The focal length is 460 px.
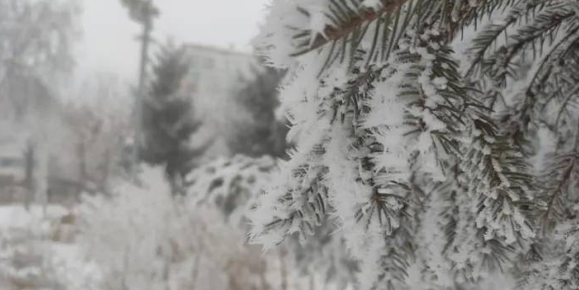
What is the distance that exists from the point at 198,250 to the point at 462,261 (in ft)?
15.6

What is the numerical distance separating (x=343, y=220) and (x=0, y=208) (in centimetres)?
698

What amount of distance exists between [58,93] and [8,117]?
4.57 feet

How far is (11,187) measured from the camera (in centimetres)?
1273

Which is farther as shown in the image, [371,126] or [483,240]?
[483,240]

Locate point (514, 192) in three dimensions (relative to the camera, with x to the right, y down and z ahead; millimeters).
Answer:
(231, 49, 471)

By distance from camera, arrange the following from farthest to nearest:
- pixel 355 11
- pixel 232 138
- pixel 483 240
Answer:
pixel 232 138
pixel 483 240
pixel 355 11

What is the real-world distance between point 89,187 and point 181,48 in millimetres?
7372

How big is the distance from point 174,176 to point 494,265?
11.1m

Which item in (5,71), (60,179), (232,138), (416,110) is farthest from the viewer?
(60,179)

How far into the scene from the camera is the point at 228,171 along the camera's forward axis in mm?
5206

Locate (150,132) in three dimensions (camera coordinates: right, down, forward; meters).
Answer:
(-3.54, -0.32, 11.69)

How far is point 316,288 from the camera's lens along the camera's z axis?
9191mm

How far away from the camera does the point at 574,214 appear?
680 mm

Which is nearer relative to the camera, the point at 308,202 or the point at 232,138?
the point at 308,202

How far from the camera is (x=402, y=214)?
66 centimetres

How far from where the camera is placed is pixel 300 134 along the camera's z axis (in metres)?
0.47

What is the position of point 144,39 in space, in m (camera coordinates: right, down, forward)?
(-2.61, -1.90, 8.28)

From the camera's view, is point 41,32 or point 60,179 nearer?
point 41,32

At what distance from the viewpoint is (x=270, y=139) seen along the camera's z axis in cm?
783

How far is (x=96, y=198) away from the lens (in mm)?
5320

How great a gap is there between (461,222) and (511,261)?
9cm

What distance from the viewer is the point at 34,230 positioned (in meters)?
4.50
